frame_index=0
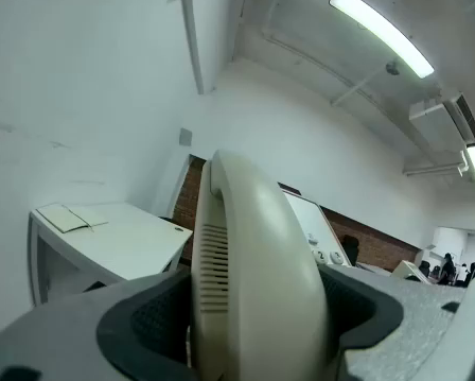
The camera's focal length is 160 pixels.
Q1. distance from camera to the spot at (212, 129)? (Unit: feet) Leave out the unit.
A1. 6.7

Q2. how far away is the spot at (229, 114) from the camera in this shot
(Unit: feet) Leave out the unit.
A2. 6.7

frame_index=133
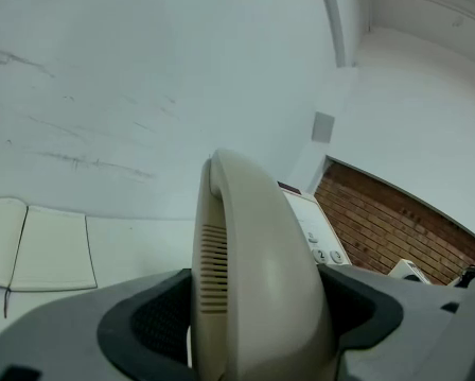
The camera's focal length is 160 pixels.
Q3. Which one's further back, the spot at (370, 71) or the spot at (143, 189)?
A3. spot at (370, 71)

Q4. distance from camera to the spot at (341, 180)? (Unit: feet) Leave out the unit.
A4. 3.9

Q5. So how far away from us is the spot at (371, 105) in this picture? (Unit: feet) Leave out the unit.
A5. 3.2

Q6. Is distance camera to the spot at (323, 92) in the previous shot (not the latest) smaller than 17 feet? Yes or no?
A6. yes

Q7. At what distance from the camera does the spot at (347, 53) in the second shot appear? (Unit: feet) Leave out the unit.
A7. 2.8

